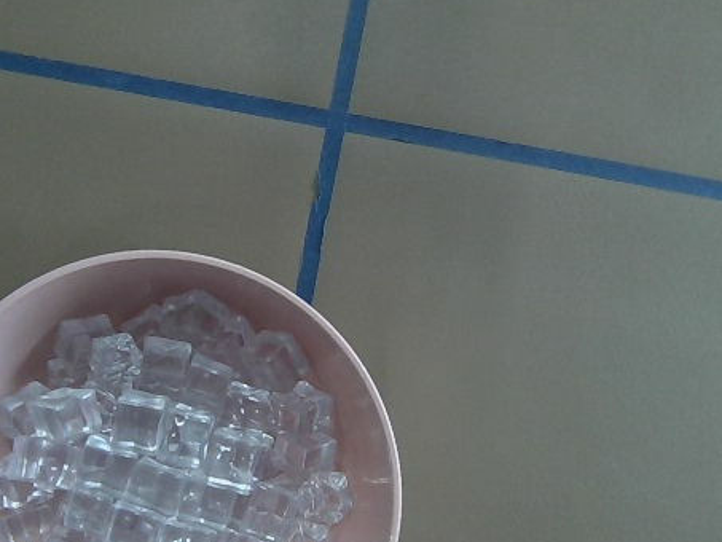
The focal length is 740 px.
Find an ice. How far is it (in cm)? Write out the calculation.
Position in the image: (142, 421)
Edge pixels: (115, 413), (167, 427)
Size in pixels = √((167 − 115)² + (427 − 413)²) = 54 px
Real size ≈ 2.5 cm
Depth = focal length × real size ÷ size in pixels = 740 × 2.5 ÷ 54 = 34.3 cm
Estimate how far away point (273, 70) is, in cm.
39.8
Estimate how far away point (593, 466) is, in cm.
39.8
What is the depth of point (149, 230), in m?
0.40
